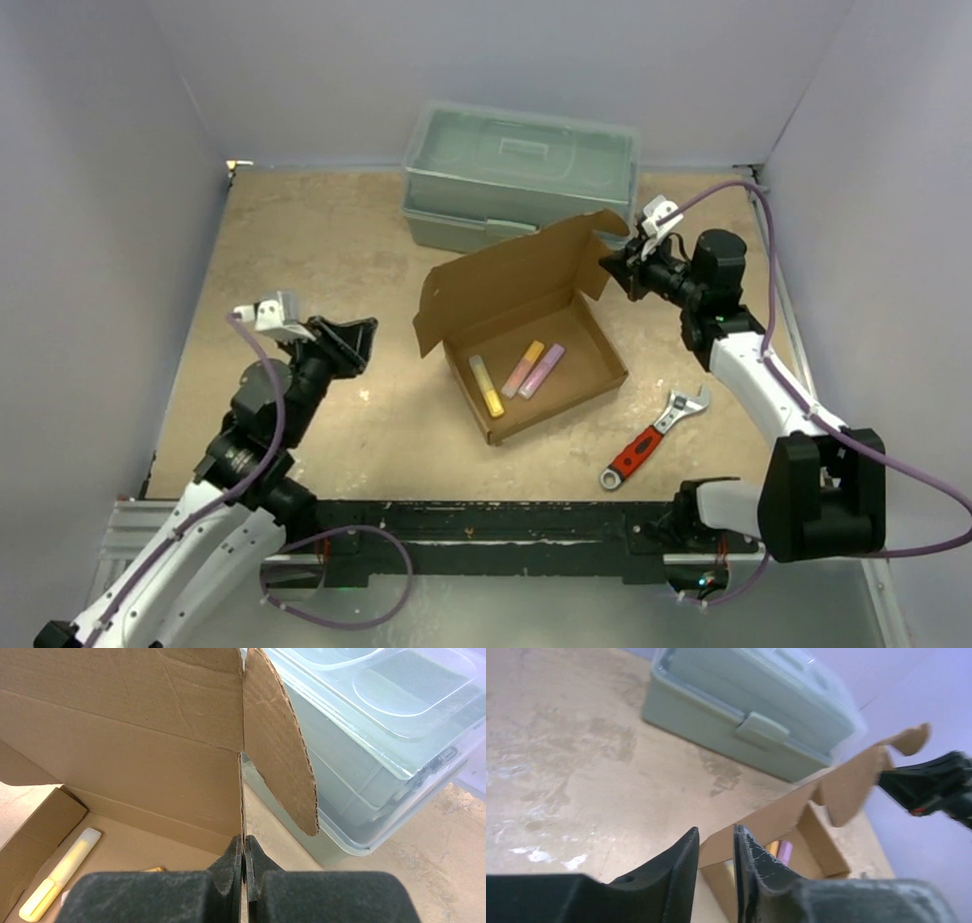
Prompt: How far to the left or right of where the gripper is pointing is the raised lid at 132,717 (millimeters)?
Response: left: 56 millimeters

Prompt: How far in front of the end effector tip, along its axis, is the raised lid at 132,717 (millimeters)?
Response: 29 millimeters

